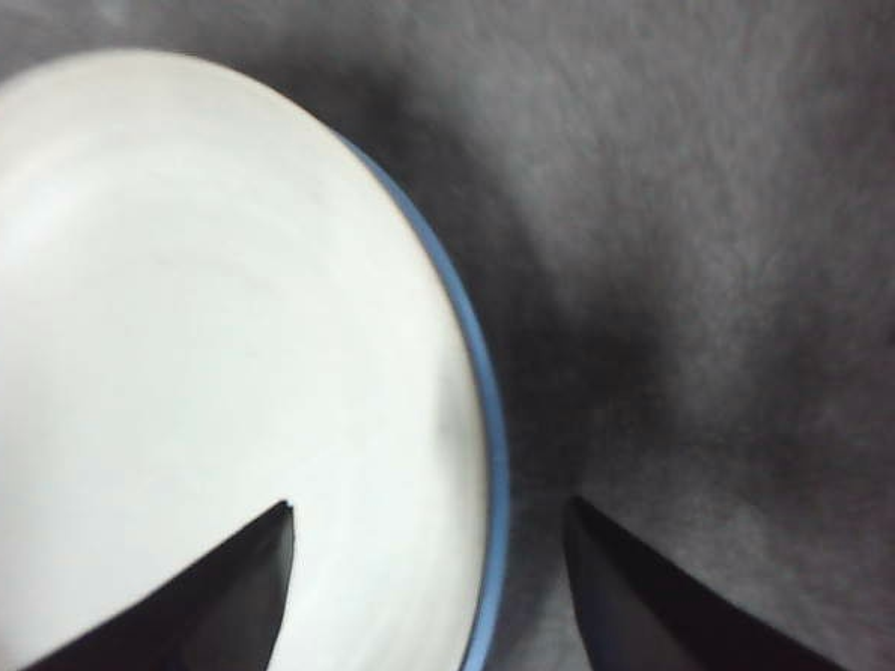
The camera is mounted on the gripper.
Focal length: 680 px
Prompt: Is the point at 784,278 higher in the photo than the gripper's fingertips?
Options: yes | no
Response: yes

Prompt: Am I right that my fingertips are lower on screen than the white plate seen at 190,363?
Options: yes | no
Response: yes

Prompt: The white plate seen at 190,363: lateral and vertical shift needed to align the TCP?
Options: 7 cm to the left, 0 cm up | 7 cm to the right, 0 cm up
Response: 7 cm to the left, 0 cm up

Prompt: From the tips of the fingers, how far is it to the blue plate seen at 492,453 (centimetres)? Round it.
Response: 2 cm.

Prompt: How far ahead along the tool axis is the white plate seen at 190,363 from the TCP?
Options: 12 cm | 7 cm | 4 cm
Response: 7 cm

